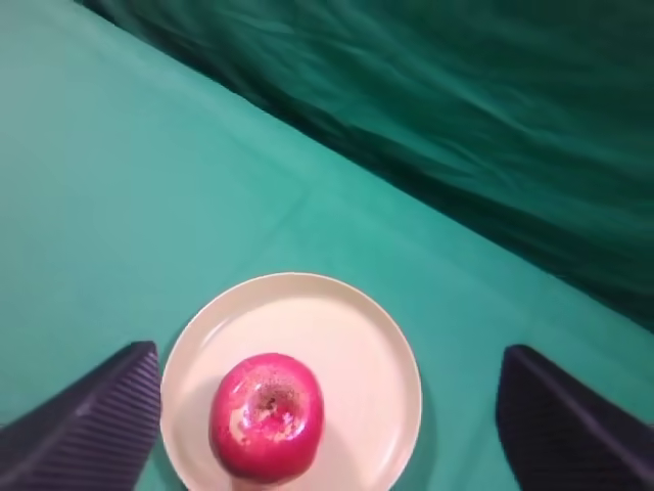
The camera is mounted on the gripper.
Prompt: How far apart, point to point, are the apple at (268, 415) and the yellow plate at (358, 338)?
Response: About 0.100 metres

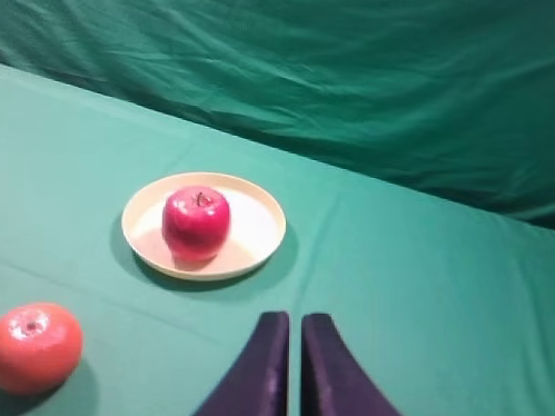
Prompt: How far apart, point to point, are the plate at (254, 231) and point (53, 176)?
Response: About 0.210 metres

